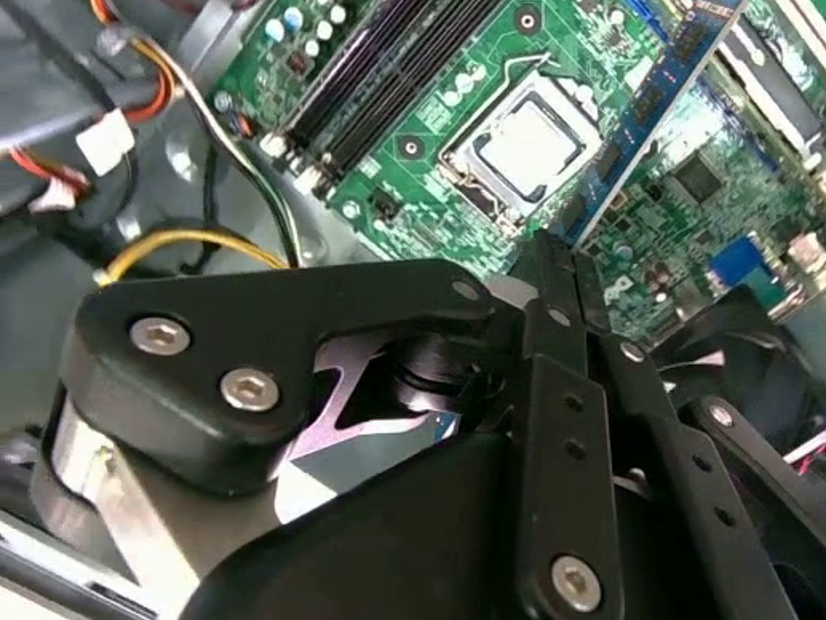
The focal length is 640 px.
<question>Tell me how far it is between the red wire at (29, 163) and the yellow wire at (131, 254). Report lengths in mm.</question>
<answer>47</answer>
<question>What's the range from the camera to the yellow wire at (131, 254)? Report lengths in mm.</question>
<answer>256</answer>
